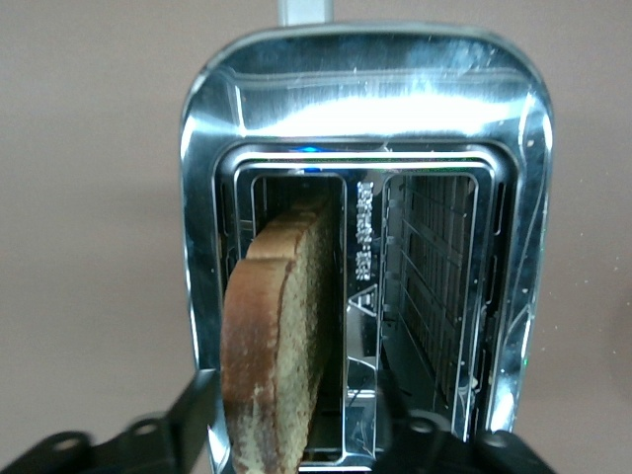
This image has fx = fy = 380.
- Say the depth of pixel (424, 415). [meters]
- 0.20 m.
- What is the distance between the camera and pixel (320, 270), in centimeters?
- 19 cm.
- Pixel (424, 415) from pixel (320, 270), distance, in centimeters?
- 9 cm.
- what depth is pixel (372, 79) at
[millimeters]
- 140 mm.
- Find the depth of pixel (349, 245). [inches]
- 6 in.
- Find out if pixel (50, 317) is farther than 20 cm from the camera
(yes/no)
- Yes.
